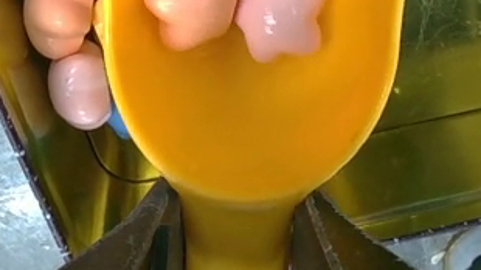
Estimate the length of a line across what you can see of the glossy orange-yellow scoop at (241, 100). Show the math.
Actual span ≈ 5.3 cm
Endpoints: (118, 100), (385, 100)
Apparent span = 385 − 118 = 267 px
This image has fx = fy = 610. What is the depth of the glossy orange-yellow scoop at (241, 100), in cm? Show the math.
Depth = focal length × actual span / apparent span = 610 × 5.3 / 267 = 12.1 cm
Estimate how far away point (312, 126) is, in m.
0.125
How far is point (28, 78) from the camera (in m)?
0.139
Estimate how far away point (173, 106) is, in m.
0.126
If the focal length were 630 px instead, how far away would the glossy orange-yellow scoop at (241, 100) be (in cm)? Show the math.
Depth = focal length × actual span / apparent span = 630 × 5.3 / 267 = 12.5 cm
